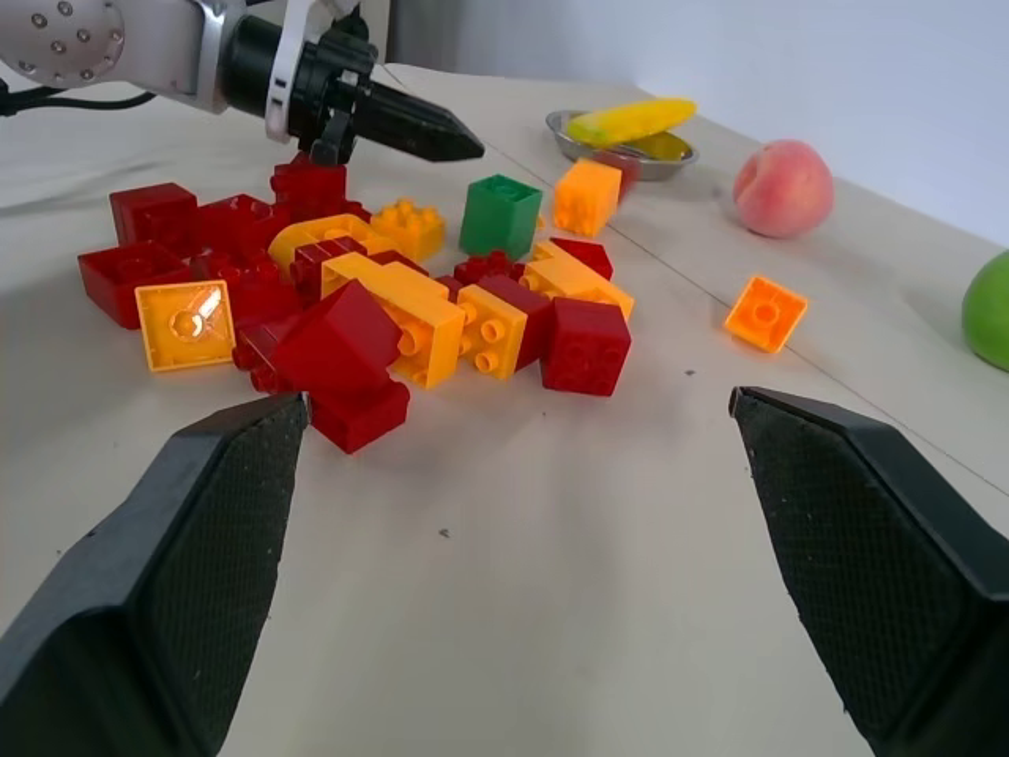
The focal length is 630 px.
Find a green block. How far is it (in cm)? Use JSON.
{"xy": [502, 205], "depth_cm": 33.7}
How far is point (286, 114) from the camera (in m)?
0.313
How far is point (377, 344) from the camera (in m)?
0.222
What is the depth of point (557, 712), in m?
0.159
